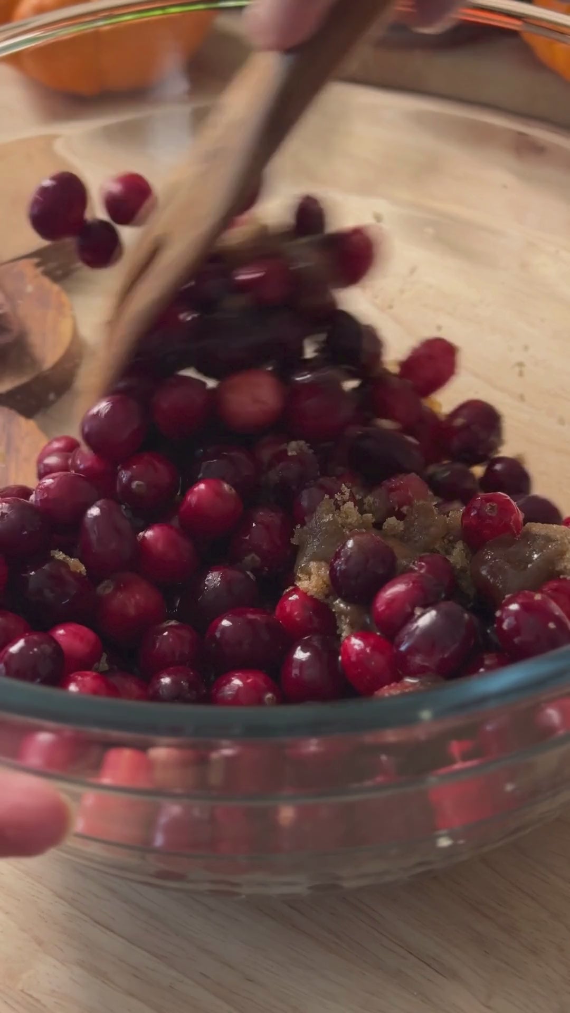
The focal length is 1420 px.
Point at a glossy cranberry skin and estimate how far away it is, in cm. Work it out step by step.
Position in the image: (246, 641)
Endpoints: (205, 643), (288, 639)
Size in the image = √((288 - 205)² + (643 - 639)²) = 83 px
Actual size ≈ 1.8 cm
Depth = focal length · actual size / size in the image = 1420 · 1.8 / 83 = 30.8 cm
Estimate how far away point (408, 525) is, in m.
0.34
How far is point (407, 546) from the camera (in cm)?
33.2
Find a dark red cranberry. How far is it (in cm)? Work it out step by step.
Position in the image: (435, 641)
Endpoints: (398, 668), (472, 616)
Size in the image = √((472 - 398)² + (668 - 616)²) = 90 px
Actual size ≈ 1.9 cm
Depth = focal length · actual size / size in the image = 1420 · 1.9 / 90 = 30.0 cm
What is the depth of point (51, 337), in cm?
41.0
